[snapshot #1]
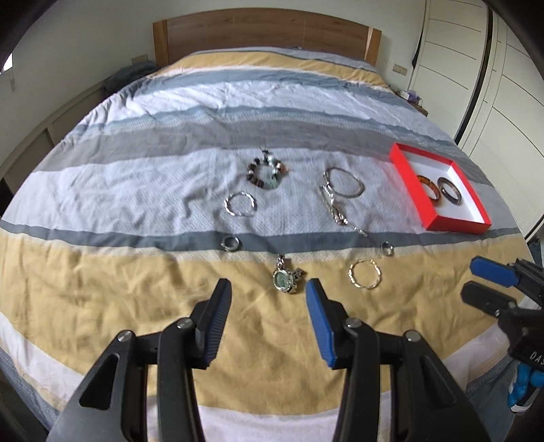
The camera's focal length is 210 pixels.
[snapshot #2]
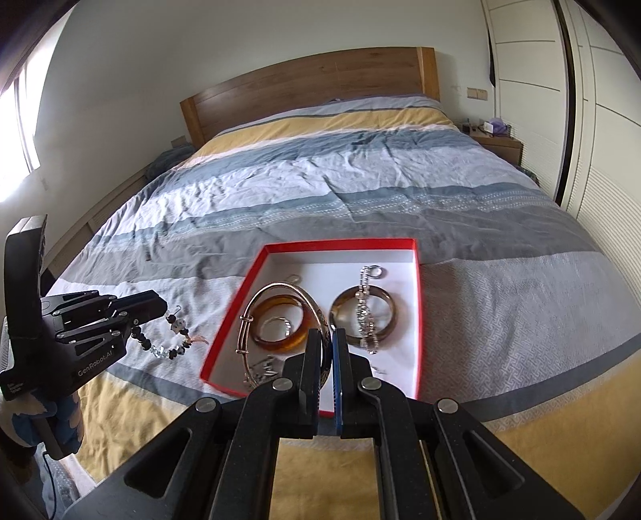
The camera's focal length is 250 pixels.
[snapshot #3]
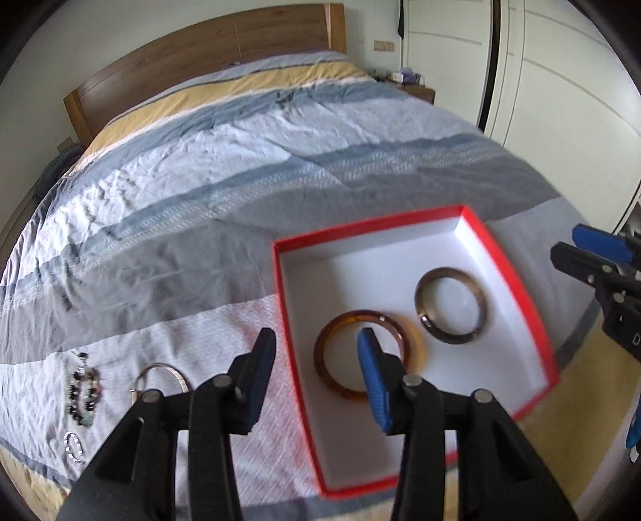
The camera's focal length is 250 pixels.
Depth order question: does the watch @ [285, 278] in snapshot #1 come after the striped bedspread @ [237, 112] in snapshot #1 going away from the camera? no
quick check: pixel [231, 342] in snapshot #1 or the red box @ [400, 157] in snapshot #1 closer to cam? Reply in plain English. That's pixel [231, 342] in snapshot #1.
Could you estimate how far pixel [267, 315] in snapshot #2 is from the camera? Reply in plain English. Pixel [267, 315] in snapshot #2 sits about 298 millimetres away.
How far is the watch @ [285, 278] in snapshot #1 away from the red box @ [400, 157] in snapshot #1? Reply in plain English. ~341 millimetres
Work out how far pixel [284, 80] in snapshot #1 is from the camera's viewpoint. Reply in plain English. 749 millimetres.
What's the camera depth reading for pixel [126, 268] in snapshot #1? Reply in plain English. Approximately 207 millimetres.
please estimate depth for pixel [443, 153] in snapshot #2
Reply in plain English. Maybe 657 millimetres.
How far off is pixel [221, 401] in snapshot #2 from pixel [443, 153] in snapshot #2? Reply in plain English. Somewhere around 835 millimetres.
